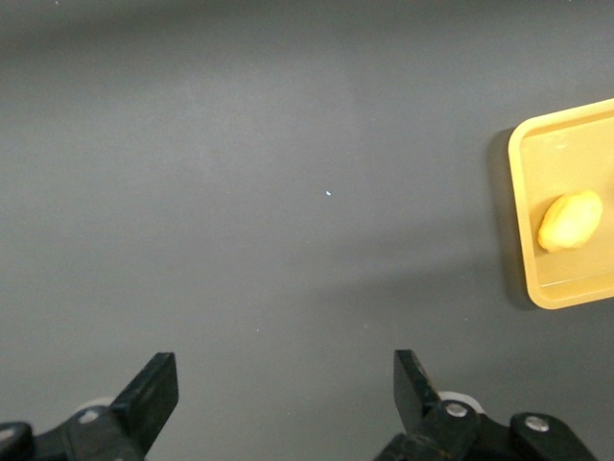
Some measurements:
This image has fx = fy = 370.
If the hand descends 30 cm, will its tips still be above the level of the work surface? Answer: Yes
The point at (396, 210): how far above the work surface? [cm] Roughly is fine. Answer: Approx. 0 cm
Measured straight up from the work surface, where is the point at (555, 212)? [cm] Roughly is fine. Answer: Approx. 3 cm
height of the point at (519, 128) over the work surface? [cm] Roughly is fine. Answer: Approx. 3 cm
